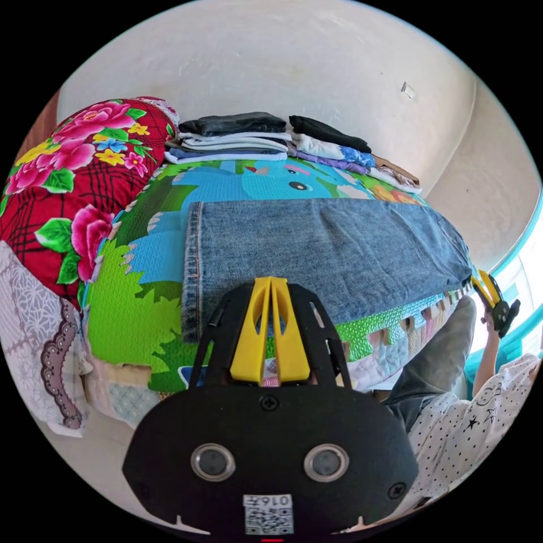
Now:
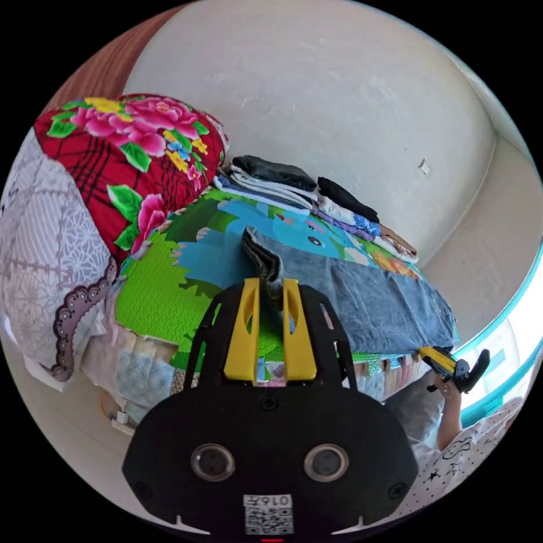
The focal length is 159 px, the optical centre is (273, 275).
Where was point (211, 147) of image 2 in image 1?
[152, 126]
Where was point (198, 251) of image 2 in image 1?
[151, 245]
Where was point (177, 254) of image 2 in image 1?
[128, 259]
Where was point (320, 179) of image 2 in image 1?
[291, 118]
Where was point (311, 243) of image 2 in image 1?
[294, 189]
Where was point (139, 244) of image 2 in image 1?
[88, 265]
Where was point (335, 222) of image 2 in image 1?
[321, 160]
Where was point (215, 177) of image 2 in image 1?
[166, 153]
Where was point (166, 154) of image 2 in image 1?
[95, 157]
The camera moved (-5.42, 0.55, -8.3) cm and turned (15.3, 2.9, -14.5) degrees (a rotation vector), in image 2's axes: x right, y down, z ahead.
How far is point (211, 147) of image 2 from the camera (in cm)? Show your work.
Match in image 1: (152, 126)
Lens distortion: too large to triangulate
Estimated depth ~ 52.5 cm
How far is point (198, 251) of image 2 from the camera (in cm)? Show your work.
Match in image 1: (151, 245)
Lens distortion: too large to triangulate
Estimated depth ~ 31.0 cm
